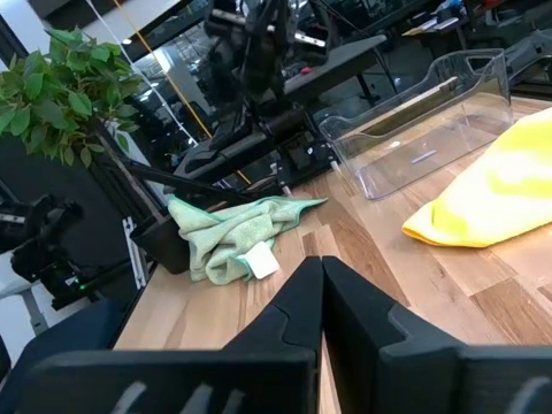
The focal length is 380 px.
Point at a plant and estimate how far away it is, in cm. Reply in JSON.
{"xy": [50, 102], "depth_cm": 53.4}
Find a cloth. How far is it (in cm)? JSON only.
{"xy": [224, 231], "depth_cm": 58.2}
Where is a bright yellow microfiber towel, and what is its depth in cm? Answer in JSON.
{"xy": [546, 170], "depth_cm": 40.6}
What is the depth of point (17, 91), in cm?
52.2
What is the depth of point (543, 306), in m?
0.272
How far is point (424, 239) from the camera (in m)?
0.392
